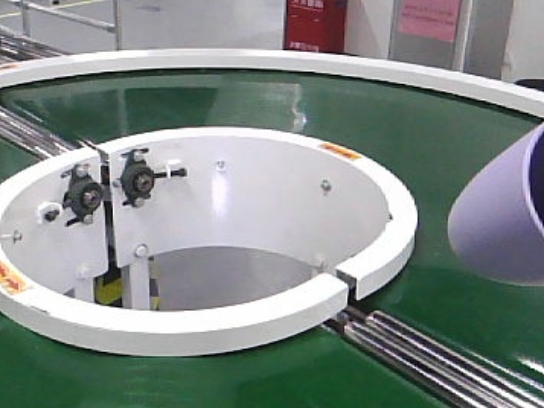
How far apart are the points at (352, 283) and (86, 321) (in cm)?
32.4
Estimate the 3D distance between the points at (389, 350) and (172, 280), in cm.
164.6
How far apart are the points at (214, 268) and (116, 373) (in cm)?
169.5
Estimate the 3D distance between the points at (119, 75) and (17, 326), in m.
1.01
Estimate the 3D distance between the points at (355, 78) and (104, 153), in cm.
73.0
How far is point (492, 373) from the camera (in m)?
0.84
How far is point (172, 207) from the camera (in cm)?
137.8
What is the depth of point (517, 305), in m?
0.93
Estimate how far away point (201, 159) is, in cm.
134.6
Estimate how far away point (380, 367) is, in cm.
82.3
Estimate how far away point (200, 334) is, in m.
0.81
